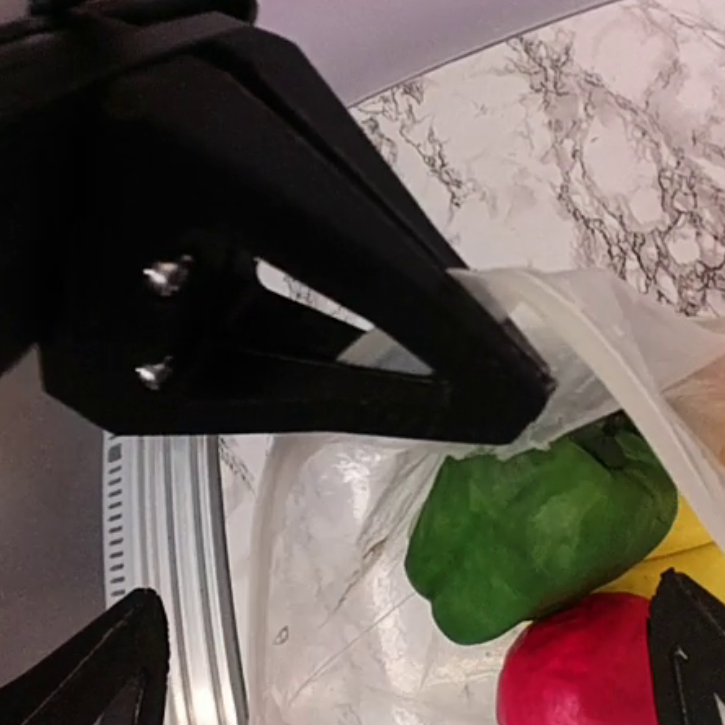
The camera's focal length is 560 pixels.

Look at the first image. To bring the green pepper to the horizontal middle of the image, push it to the left.
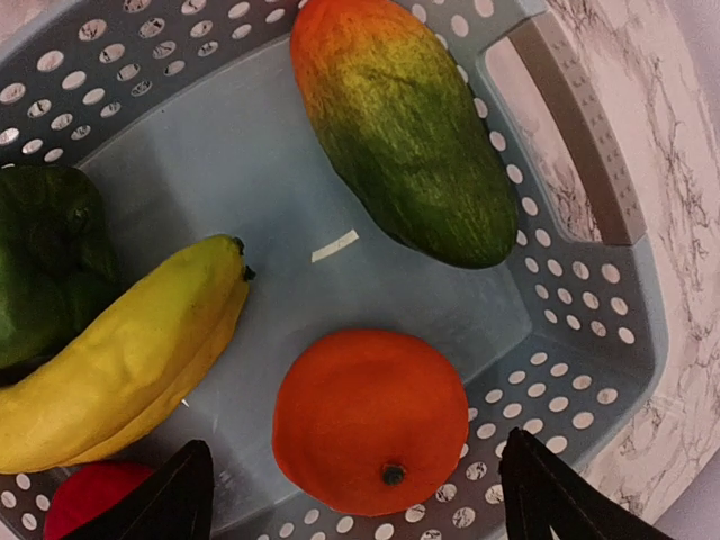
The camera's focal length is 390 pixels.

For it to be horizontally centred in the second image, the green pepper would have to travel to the right.
